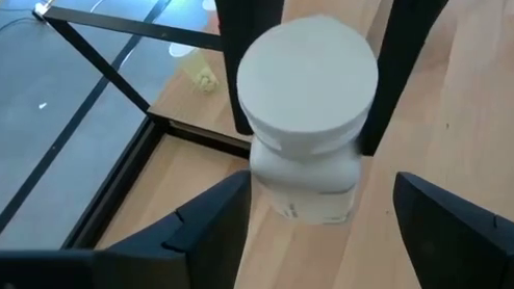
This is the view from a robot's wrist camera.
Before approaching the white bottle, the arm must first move 0.6 centimetres left and 3.8 centimetres up.
